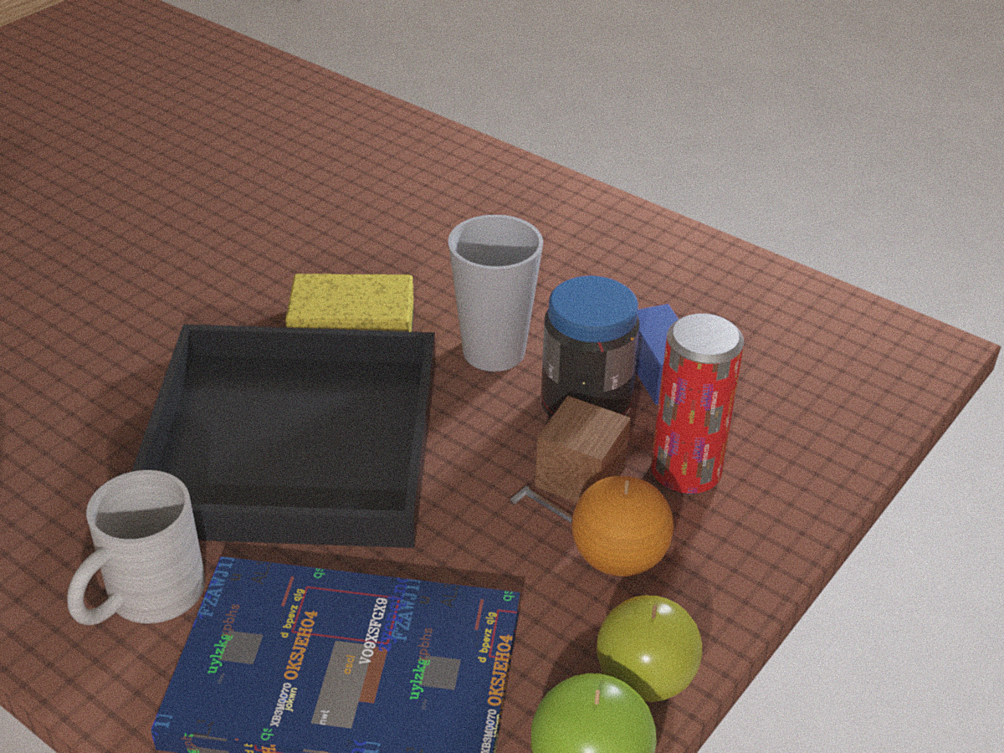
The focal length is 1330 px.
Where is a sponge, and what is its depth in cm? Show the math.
Pixel: (351, 302)
Endpoints: (289, 301), (413, 302)
Size in pixels = sqrt((413 - 289)^2 + (302 - 301)^2) = 124 px
Physical size ≈ 10.2 cm
Distance from the camera = focal length * physical size / size in pixels = 1330 * 10.2 / 124 = 109.4 cm
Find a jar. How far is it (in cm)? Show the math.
Pixel: (590, 345)
Endpoints: (588, 402), (594, 276)
Size in pixels = sqrt((594 - 588)^2 + (402 - 276)^2) = 126 px
Physical size ≈ 9.6 cm
Distance from the camera = focal length * physical size / size in pixels = 1330 * 9.6 / 126 = 101.3 cm
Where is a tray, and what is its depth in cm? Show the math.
Pixel: (296, 432)
Endpoints: (145, 430), (425, 440)
Size in pixels = sqrt((425 - 145)^2 + (440 - 430)^2) = 280 px
Physical size ≈ 20.8 cm
Distance from the camera = focal length * physical size / size in pixels = 1330 * 20.8 / 280 = 98.8 cm
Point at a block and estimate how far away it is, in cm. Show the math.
Pixel: (581, 448)
Endpoints: (565, 497), (597, 406)
Size in pixels = sqrt((597 - 565)^2 + (497 - 406)^2) = 96 px
Physical size ≈ 7.0 cm
Distance from the camera = focal length * physical size / size in pixels = 1330 * 7.0 / 96 = 97.0 cm
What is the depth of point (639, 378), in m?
1.088
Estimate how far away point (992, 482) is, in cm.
193.2
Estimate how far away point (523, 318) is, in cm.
106.2
